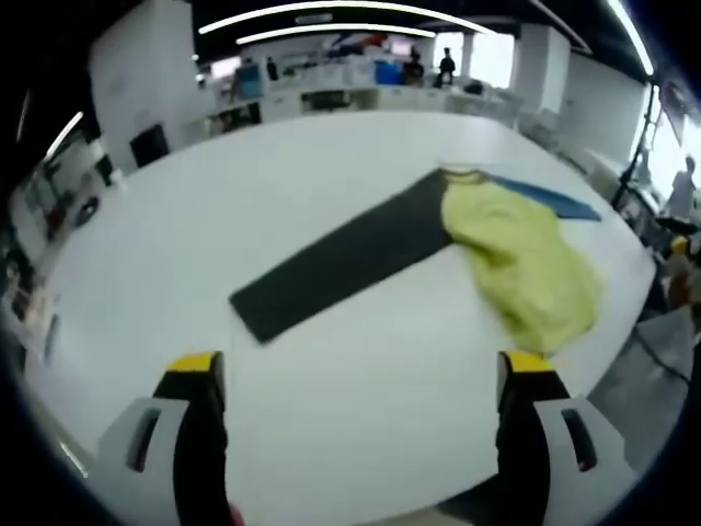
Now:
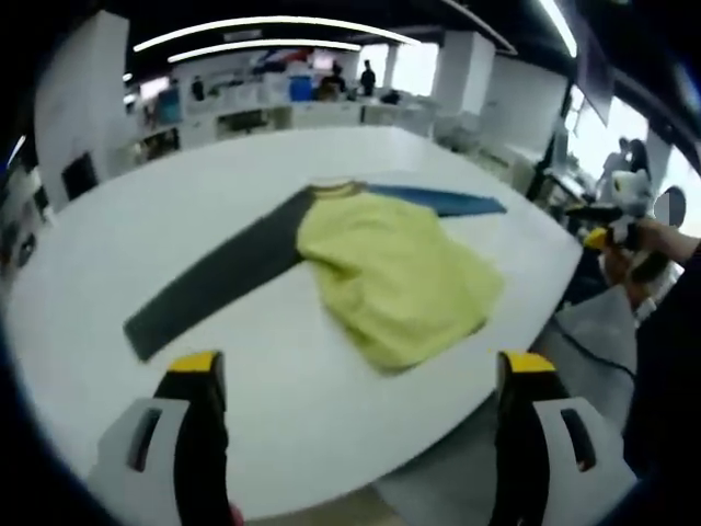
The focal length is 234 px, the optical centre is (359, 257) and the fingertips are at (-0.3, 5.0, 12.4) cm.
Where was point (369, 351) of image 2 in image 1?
[521, 337]
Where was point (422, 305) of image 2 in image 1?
[555, 299]
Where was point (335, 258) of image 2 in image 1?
[491, 244]
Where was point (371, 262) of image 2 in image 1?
[520, 252]
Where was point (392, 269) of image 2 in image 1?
[531, 261]
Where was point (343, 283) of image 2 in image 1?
[499, 269]
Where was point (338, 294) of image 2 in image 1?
[495, 280]
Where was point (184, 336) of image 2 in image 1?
[320, 317]
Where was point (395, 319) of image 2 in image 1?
[538, 310]
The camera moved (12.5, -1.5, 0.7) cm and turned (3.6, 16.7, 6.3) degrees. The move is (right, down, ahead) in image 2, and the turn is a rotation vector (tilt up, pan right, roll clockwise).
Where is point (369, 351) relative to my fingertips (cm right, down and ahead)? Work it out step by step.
Match in image 1: (521, 337)
Lens distortion: too large to triangulate
Estimated depth ≈ 26.0 cm
Right of the camera ≈ 1.2 cm
Down from the camera ≈ 11.2 cm
Offset = (right, down, depth) - fingertips = (1.2, 11.2, 26.0) - (-0.3, 5.0, 12.4) = (1.5, 6.2, 13.6) cm
If I closed now, would that point be between the fingertips? no
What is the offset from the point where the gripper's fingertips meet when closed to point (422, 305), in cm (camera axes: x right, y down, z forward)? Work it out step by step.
Match in image 1: (555, 299)
Lens distortion: too large to triangulate
Estimated depth ≈ 31.6 cm
Right of the camera ≈ 8.9 cm
Down from the camera ≈ 6.8 cm
Offset = (right, down, depth) - fingertips = (8.9, 6.8, 31.6) - (-0.3, 5.0, 12.4) = (9.2, 1.8, 19.2) cm
If I closed now, would that point be between the fingertips? no
